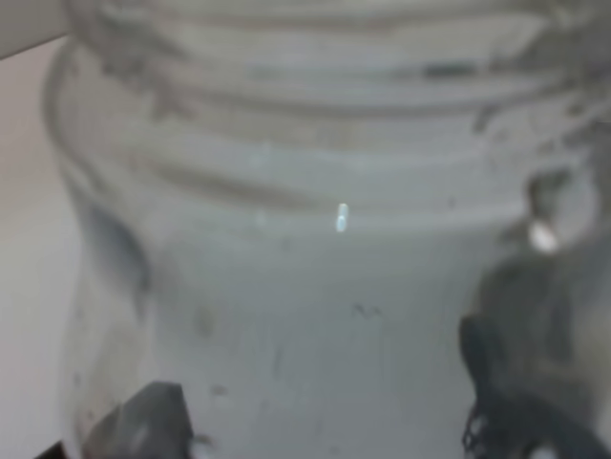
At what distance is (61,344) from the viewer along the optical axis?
0.535 ft

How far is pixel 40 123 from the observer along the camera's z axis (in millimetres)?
233

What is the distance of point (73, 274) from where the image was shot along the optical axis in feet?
0.595

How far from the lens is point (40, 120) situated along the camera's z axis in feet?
0.766
